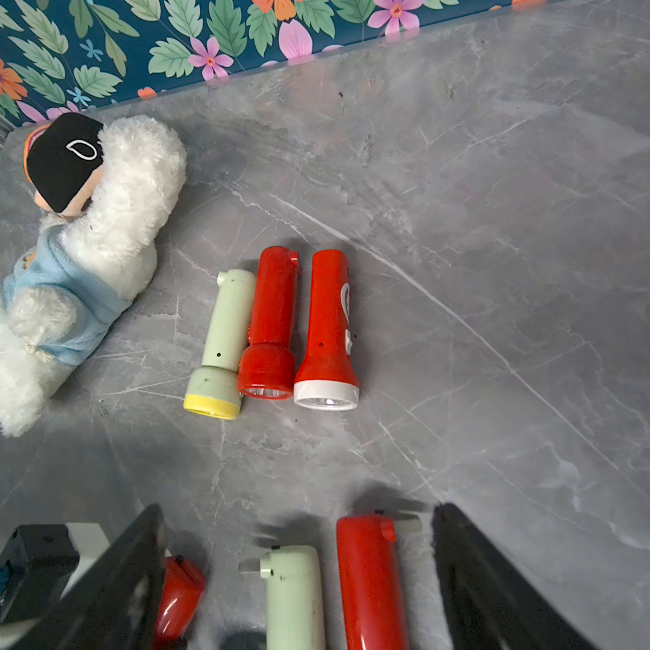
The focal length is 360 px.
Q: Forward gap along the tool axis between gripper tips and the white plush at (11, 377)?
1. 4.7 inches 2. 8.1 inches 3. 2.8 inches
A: 2
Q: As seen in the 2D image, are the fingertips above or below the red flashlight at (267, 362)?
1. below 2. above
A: 1
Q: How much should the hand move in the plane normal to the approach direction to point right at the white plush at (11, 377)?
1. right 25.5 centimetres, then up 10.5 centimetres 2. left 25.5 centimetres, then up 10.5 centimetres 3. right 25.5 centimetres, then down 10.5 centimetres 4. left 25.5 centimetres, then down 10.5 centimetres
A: 4
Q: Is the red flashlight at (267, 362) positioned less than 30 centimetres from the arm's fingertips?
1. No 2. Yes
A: 2
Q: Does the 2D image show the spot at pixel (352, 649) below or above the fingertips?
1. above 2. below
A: 2
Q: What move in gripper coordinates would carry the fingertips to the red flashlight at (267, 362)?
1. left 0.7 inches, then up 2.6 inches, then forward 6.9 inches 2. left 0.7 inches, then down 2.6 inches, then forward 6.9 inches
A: 2
